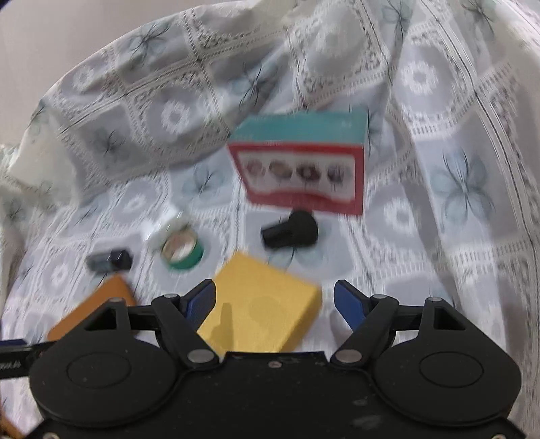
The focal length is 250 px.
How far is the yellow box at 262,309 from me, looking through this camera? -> Around 17.8 cm.
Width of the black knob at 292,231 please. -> Somewhere near 3.2 cm.
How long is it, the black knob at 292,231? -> 5.7 cm or so.
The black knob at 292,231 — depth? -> Roughly 24.3 cm from the viewpoint.
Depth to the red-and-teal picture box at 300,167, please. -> The camera is 24.0 cm from the red-and-teal picture box at 300,167.
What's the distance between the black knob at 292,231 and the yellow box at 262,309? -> Somewhere around 8.9 cm.
